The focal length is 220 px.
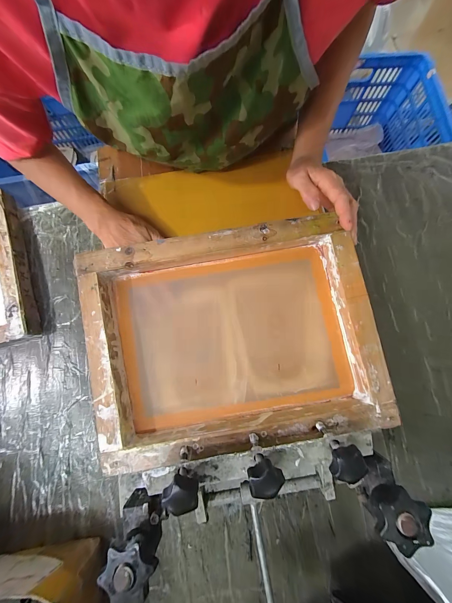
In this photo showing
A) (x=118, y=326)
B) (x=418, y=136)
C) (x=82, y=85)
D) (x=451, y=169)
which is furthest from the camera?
(x=418, y=136)

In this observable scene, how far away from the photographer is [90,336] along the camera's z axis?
0.904 ft

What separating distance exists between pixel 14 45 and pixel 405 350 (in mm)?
562

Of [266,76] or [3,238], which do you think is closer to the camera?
[266,76]

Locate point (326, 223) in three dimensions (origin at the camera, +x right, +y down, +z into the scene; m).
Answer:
(0.128, -0.099, 0.285)

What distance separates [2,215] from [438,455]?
2.632 feet

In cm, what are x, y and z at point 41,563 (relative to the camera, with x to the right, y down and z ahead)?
(-23.0, 32.6, 27.9)

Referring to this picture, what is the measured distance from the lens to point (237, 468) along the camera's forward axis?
0.23m

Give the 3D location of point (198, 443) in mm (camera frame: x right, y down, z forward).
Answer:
(-32, 167, 264)

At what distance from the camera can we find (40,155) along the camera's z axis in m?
0.28

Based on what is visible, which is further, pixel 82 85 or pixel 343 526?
pixel 343 526

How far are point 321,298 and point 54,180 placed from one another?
0.39 metres

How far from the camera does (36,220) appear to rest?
0.41 meters

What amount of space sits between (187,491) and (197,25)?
374 millimetres

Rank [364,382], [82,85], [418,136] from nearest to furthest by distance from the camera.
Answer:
[82,85]
[364,382]
[418,136]

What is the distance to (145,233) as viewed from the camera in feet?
1.07

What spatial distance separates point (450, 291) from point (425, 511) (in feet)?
1.11

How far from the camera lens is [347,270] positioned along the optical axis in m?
0.28

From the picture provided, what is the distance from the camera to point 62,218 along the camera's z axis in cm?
41.3

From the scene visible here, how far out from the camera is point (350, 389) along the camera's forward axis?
0.30m

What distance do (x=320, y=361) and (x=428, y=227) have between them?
334mm

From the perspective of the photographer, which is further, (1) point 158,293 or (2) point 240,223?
(2) point 240,223

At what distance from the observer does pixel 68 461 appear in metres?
0.35
